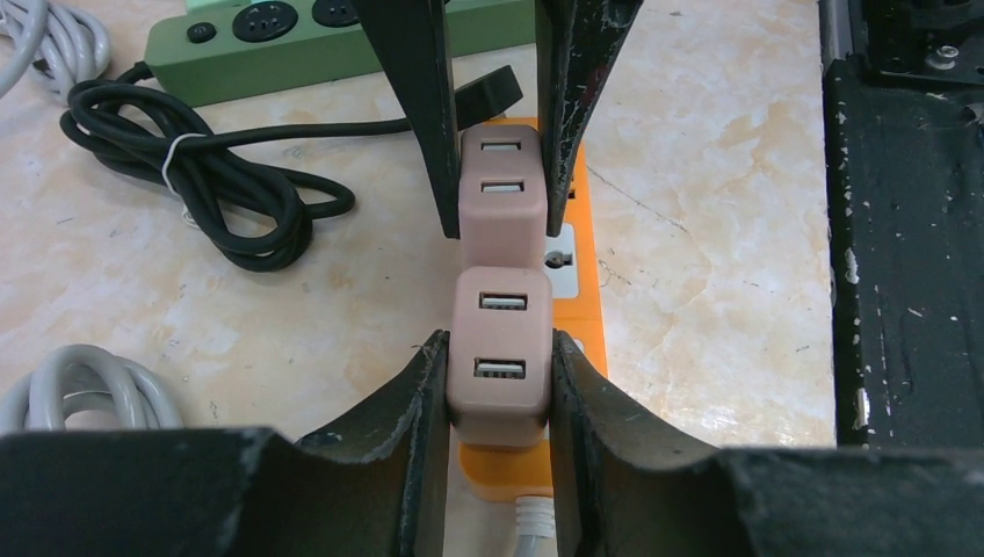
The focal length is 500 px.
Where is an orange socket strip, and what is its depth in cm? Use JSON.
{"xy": [507, 475], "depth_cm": 14.5}
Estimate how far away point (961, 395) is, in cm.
18.4
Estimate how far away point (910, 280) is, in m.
0.21
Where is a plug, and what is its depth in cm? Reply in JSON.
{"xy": [500, 348], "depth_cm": 12.2}
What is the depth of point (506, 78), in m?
0.23
